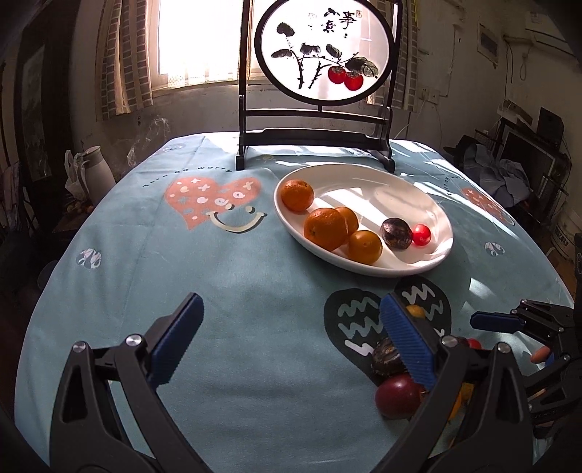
What is the true 3D distance from the point at (227, 395) to the point at (391, 163)? In m, please. Roughly is fine.
Answer: 0.53
What is the true 3D distance from the point at (430, 150) to the point at (359, 198)? In m, please. Roughly is fine.
Answer: 0.51
What is the true 3D distance from the point at (213, 274) to the point at (343, 124)? In m, please. Roughly is fine.
Answer: 1.09
Estimate the extra distance from the camera to the point at (391, 163) compared with the point at (227, 395). In m, please. Roughly is fine.
Answer: 0.34
Along the optical axis, what's the offset from the point at (213, 274) to the point at (359, 198)? In m, please. Roughly is fine.
Answer: 0.13
Can you see whether the point at (363, 347) or the point at (343, 124) is farther from the camera?
Answer: point at (343, 124)
Give me the range from the camera to the point at (430, 150). In m, please. Roughly is fine.
Answer: 0.62
